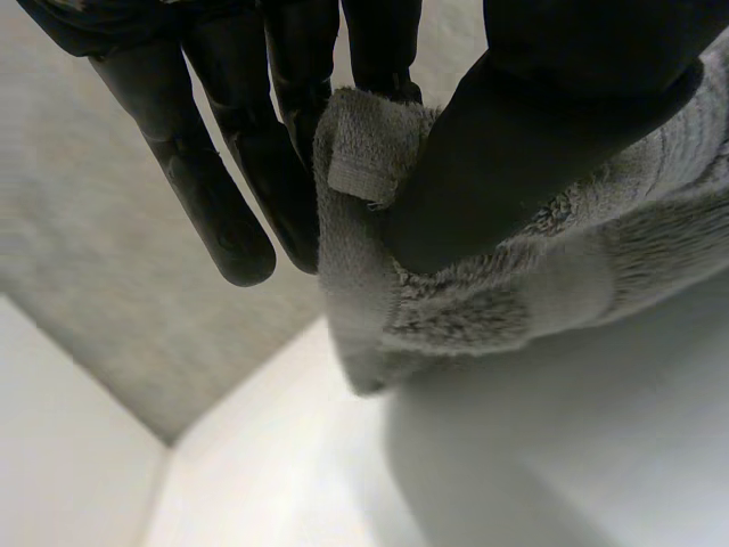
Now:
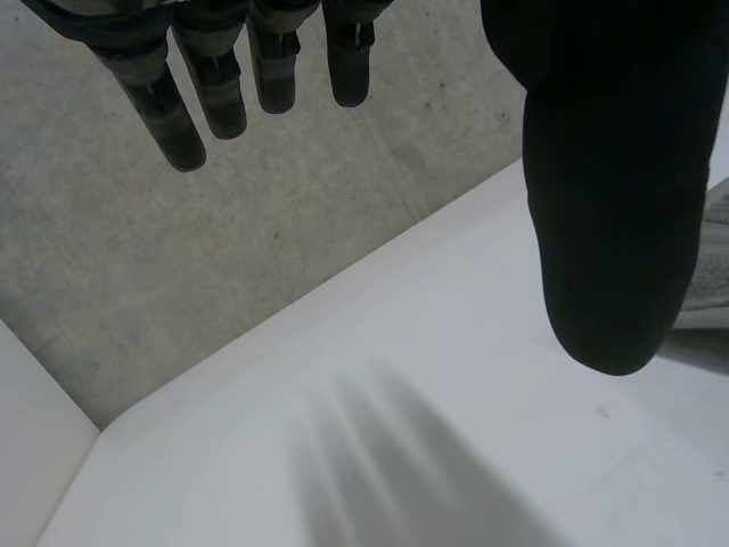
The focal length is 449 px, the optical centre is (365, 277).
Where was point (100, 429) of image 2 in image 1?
[169, 446]
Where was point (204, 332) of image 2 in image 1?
[252, 346]
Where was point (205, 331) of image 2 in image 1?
[253, 345]
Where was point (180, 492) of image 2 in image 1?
[261, 496]
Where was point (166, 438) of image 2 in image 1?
[236, 448]
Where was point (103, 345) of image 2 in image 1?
[162, 369]
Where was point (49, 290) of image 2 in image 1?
[108, 324]
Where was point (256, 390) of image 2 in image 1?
[313, 396]
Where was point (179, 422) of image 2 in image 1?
[244, 433]
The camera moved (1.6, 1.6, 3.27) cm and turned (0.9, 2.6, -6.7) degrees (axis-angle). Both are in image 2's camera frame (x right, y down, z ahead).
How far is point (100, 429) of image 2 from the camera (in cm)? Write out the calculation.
Match in image 1: (169, 446)
Lens distortion: small
With the camera's turn undone = (169, 446) rotated by (-0.9, -2.6, 6.7) degrees = (124, 432)
Shift in x = 124 - 100 = 24 px
Pixels from centre = 124 - 365 = -241 px
Depth = (focal length * move right - pixels from centre * move ahead) / shift = (449 * 1.6 - (-241) * 3.27) / 24 = (718.4 - (-788.07)) / 24 = 1506.47 / 24 = 62.8 cm
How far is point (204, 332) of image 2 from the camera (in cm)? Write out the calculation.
Match in image 1: (252, 346)
Lens distortion: small
With the camera's turn undone = (252, 346) rotated by (-0.9, -2.6, 6.7) degrees = (222, 339)
Shift in x = 222 - 204 = 18 px
Pixels from centre = 222 - 365 = -143 px
Depth = (focal length * move right - pixels from centre * move ahead) / shift = (449 * 1.6 - (-143) * 3.27) / 18 = (718.4 - (-467.61)) / 18 = 1186.01 / 18 = 65.9 cm
